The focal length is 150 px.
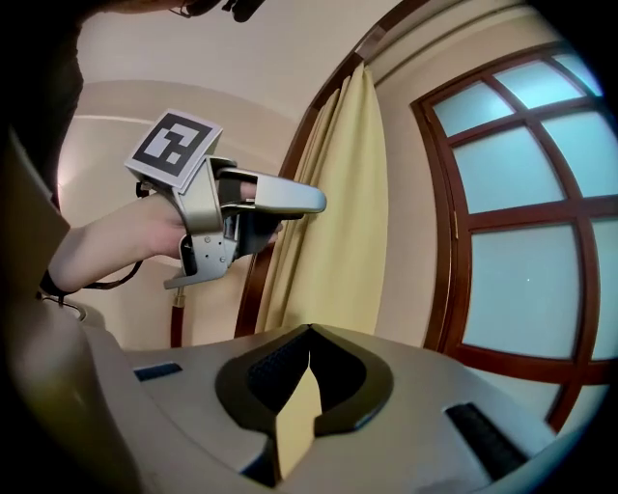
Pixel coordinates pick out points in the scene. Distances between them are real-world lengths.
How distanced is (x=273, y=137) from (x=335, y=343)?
5.023 feet

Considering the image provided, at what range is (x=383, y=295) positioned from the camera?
0.360m

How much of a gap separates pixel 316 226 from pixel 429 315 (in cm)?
31.5

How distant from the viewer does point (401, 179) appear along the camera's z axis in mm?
406

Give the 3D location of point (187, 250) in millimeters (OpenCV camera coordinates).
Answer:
(-114, 6, 111)

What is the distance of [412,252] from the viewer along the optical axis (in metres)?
0.328

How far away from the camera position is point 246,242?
167mm

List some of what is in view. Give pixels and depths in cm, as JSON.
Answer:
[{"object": "curtain", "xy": [337, 211], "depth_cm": 22.6}]

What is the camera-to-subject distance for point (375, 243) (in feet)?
0.922

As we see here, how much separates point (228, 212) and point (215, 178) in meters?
0.033

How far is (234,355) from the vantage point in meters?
0.055

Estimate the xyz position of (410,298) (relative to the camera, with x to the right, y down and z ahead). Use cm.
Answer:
(24.2, 13.1, 29.8)

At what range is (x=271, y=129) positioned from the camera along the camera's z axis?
1136mm

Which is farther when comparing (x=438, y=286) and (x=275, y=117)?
(x=275, y=117)

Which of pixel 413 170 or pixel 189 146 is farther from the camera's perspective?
pixel 413 170

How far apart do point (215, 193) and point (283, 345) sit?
0.120m

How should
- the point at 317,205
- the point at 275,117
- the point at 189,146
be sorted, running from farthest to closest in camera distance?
the point at 275,117
the point at 317,205
the point at 189,146

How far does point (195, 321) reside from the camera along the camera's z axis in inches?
25.23
